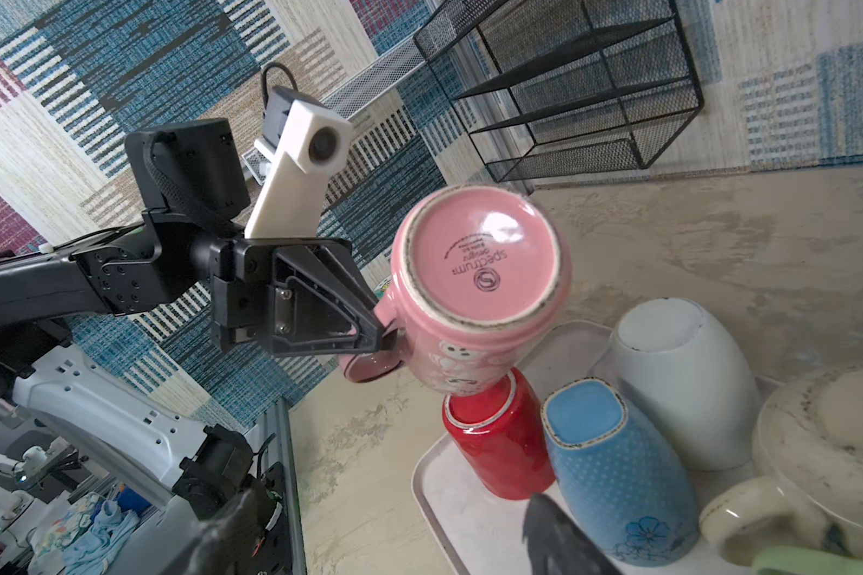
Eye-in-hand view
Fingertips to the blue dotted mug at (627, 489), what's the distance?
The gap from the gripper tips to the blue dotted mug at (627, 489) is around 19.8cm.

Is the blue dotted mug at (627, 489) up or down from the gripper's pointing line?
In the gripper's own frame, the vertical direction toward the blue dotted mug at (627, 489) is down.

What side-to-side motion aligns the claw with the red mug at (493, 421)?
The arm's lateral step to align the jaws with the red mug at (493, 421) is 8.2cm to the right.

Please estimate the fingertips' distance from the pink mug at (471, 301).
The distance from the fingertips to the pink mug at (471, 301) is 10.4cm.

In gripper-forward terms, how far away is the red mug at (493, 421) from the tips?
Along where the gripper points, the separation between its tips and the red mug at (493, 421) is 16.8cm.

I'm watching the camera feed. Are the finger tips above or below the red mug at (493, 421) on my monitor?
In the picture, the finger tips are below the red mug at (493, 421).

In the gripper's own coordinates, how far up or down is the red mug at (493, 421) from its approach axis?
The TCP, moving up or down in the gripper's frame to center on the red mug at (493, 421), needs to go 12.5cm down.

